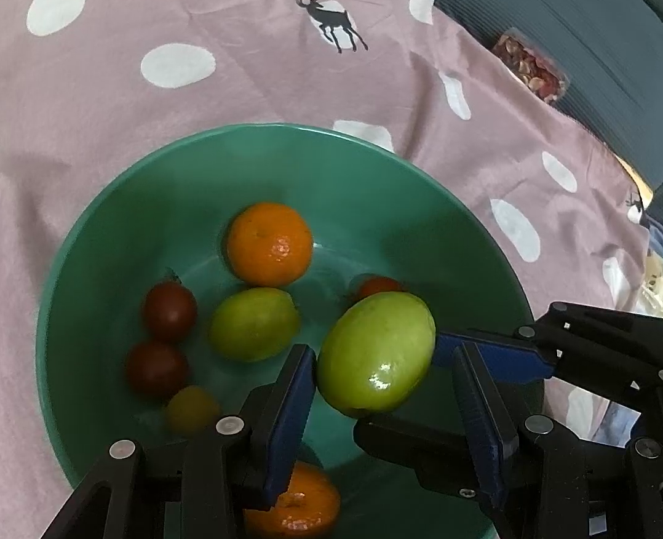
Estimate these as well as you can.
how far away is the teal bowl at pixel [101, 216] from the camera in this shot
(Unit: cm) A rough figure will do. Reply in plain English.
The range from the camera to the teal bowl at pixel [101, 216] is 13 centimetres.
Is the smaller green fruit at pixel [255, 324] more distant from the camera than 40 centimetres? Yes or no?
No.
Depth reading at the grey sofa at pixel [606, 7] (cm)? A rough figure will do. Reply in plain English.
The estimated depth of the grey sofa at pixel [606, 7] from the camera is 40 centimetres.
